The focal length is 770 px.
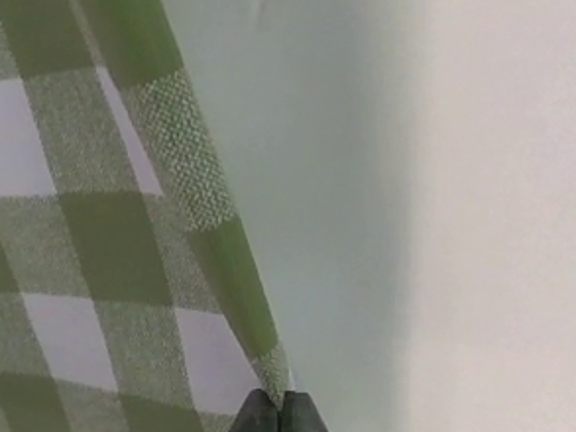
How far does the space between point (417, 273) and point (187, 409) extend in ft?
0.21

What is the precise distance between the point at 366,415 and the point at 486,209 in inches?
2.13

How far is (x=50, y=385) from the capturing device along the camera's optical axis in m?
0.19

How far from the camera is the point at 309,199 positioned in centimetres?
14.8

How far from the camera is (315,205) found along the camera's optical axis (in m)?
0.15

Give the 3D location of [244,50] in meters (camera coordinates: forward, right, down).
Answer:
(0.142, -0.008, -0.029)

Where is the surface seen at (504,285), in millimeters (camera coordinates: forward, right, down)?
(140, 40, 13)

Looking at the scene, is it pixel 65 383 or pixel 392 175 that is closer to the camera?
pixel 392 175

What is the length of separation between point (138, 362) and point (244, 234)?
4.9cm

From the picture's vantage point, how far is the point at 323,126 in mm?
142

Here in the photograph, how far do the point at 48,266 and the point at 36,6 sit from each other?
0.06 metres

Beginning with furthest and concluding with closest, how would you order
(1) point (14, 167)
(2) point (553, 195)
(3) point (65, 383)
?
(3) point (65, 383) → (1) point (14, 167) → (2) point (553, 195)

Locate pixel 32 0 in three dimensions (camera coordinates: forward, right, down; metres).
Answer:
(0.151, -0.049, -0.040)

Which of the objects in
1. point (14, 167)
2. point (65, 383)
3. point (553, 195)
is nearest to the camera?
point (553, 195)

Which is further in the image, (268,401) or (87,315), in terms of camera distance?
(87,315)

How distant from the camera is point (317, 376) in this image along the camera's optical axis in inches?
6.40

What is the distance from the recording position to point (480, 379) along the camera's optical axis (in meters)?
0.15

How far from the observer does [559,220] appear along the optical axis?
132 millimetres

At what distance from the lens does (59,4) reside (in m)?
0.15

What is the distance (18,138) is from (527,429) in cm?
12.2

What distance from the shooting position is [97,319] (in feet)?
0.58

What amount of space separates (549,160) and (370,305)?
0.145 feet

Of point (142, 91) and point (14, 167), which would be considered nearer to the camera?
point (142, 91)
